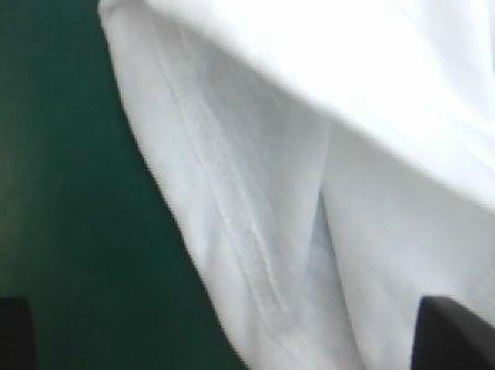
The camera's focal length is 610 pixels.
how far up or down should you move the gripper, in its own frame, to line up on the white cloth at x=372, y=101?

up: 1.6 in

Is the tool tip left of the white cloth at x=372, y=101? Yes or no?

yes

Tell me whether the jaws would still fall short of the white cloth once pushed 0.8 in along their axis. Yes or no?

yes

